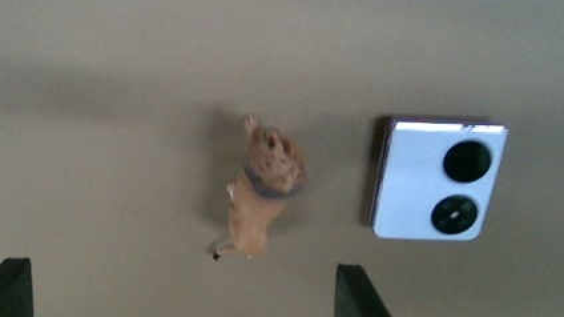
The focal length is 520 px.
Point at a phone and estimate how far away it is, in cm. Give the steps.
Position in the image: (439, 180)
Opposite edges: (378, 170), (492, 190)
Size in pixels = √((492 − 378)² + (190 − 170)²) = 116 px
Physical size ≈ 7.4 cm
Distance from the camera = focal length × physical size / size in pixels = 520 × 7.4 / 116 = 33.2 cm
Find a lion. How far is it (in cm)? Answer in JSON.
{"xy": [265, 193], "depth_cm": 27.2}
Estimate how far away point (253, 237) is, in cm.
30.3
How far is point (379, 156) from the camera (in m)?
0.338
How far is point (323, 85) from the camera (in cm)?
32.2
